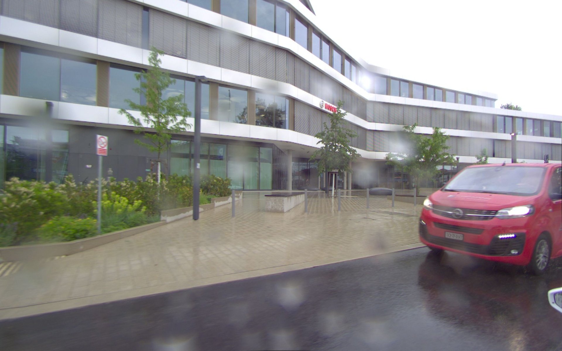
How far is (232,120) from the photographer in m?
24.2

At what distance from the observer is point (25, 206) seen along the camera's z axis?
21.4ft

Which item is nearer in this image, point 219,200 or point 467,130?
point 219,200

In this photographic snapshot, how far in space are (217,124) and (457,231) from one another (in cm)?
2073

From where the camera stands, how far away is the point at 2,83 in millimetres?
17240

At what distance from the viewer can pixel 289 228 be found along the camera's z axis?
307 inches

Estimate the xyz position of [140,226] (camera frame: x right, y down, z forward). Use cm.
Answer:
(-371, 123, 748)

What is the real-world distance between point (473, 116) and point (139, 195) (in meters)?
56.5

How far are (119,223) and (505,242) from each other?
27.4 ft

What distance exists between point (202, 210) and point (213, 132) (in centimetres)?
1324

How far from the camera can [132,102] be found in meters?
11.6

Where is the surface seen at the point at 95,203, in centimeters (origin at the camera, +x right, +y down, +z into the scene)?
(-556, 72, 853)

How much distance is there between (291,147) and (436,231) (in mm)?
27135

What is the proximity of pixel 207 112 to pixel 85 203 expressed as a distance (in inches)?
627

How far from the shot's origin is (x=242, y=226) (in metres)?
7.89

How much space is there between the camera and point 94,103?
19.6m

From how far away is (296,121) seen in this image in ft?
93.6

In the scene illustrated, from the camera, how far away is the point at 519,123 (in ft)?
176

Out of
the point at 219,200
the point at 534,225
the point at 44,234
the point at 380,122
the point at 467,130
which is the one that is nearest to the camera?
the point at 534,225

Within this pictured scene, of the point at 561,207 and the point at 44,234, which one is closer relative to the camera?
the point at 561,207

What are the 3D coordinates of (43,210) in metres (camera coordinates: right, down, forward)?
(-5.30, 0.70, 6.38)

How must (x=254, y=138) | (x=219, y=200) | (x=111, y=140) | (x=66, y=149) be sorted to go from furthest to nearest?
(x=254, y=138) → (x=111, y=140) → (x=66, y=149) → (x=219, y=200)

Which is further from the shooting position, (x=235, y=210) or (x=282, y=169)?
(x=282, y=169)
